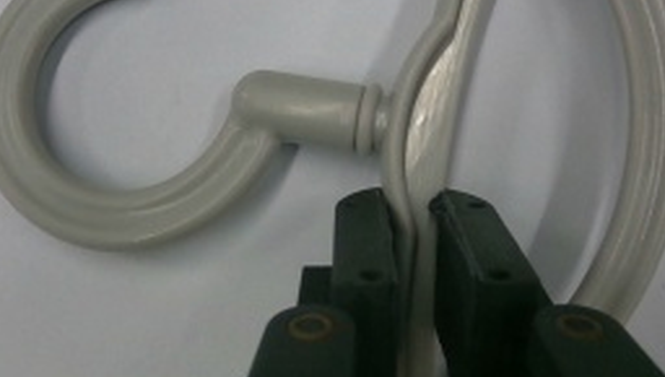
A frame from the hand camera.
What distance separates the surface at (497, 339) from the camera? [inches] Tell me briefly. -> The depth of the surface at (497, 339) is 2.8 inches.
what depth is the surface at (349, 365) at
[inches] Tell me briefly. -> The camera is separated from the surface at (349, 365) by 2.4 inches.
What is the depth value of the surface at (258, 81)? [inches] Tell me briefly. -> From the viewpoint of this photo, the surface at (258, 81) is 4.5 inches away.
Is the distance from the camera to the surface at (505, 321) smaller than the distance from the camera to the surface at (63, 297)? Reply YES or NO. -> YES
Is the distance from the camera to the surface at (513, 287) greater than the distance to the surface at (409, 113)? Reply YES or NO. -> NO
